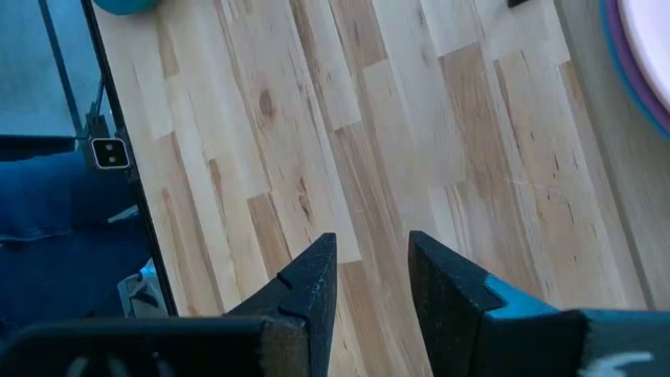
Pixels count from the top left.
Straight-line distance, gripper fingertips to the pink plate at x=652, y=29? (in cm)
15.8
